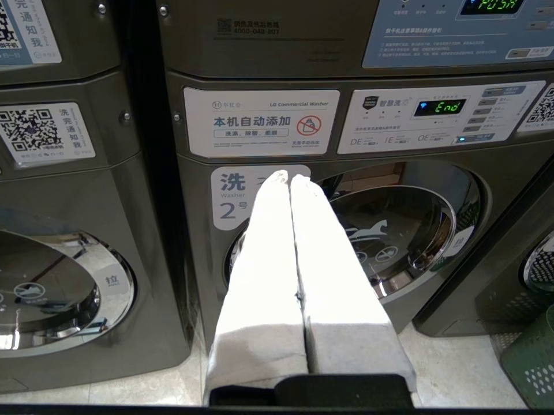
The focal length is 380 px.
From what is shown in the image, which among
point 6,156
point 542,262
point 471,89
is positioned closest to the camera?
point 6,156

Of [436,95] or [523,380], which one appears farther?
[523,380]

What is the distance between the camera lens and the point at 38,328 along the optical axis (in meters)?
0.80

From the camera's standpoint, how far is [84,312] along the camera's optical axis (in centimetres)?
79.2

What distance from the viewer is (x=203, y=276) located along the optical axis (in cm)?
78.8

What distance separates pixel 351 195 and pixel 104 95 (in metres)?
0.41

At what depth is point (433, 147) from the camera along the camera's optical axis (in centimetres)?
58.5

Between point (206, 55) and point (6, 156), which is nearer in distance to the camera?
point (206, 55)

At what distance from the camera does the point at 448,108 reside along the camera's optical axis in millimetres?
532

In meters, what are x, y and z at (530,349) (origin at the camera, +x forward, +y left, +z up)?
(1.104, -0.712, -0.402)

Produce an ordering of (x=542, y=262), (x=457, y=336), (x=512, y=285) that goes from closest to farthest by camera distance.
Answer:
(x=542, y=262)
(x=512, y=285)
(x=457, y=336)

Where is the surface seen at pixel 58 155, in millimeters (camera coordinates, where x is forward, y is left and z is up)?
(475, 284, 68)

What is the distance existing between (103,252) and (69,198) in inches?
5.82

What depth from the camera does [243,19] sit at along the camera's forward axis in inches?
15.07

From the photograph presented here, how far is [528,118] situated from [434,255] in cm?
37.6

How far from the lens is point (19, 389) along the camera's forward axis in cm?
103.6

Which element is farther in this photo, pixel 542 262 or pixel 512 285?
pixel 512 285

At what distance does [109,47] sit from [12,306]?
604 mm

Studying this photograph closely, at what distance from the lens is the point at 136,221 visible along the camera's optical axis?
62.3 centimetres

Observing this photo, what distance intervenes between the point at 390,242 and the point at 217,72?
53.9cm

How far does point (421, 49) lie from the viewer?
0.45 m

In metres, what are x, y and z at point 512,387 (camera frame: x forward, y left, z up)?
(1.229, -0.741, -0.568)

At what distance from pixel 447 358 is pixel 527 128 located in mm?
918
